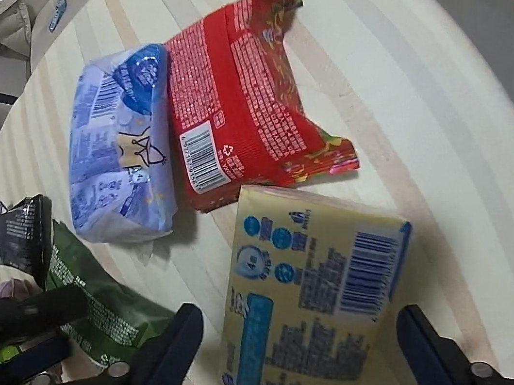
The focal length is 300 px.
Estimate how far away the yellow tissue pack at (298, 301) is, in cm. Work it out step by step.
True size: about 5.8 cm
Opposite edges: (228, 286), (381, 320)
Size in pixels = sqrt((381 - 228)^2 + (320 - 286)^2) = 157 px
Distance = focal length * true size / size in pixels = 300 * 5.8 / 157 = 11.1 cm
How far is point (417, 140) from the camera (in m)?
0.131
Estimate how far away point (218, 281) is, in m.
0.159
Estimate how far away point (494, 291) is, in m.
0.132
